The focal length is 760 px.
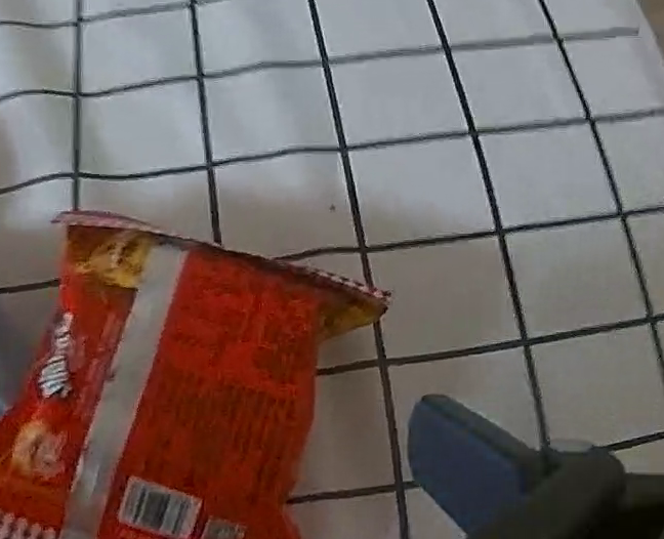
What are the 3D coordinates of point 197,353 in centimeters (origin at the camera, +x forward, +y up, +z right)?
(19.7, -2.2, -3.5)

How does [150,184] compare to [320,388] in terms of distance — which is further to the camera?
[150,184]

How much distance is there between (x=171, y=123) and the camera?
26.6cm

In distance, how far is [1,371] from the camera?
0.703 feet

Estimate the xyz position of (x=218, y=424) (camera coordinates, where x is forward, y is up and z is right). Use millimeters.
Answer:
(193, -40, -28)

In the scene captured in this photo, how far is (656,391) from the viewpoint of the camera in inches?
9.17

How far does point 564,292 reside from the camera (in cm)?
24.5

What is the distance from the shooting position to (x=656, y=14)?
593 mm

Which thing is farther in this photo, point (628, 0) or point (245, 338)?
point (628, 0)

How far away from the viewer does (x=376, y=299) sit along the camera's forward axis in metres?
0.215

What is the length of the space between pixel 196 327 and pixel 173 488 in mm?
43

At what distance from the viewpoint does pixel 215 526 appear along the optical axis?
18.9 centimetres

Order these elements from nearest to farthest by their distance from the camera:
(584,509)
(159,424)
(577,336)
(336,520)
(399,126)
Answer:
(584,509), (159,424), (336,520), (577,336), (399,126)

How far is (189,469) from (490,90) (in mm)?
173

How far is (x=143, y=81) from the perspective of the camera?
0.895 ft

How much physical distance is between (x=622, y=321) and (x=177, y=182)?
6.24 inches

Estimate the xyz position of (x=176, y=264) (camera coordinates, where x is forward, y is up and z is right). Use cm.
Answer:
(20.4, 0.1, -4.2)

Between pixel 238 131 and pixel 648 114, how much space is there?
0.157 m

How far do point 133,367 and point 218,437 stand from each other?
0.029 m

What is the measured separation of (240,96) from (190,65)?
25 mm

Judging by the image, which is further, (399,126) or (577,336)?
(399,126)

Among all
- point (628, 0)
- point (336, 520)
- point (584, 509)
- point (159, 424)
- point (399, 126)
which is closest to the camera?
point (584, 509)

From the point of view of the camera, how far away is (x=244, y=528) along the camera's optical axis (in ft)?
0.627
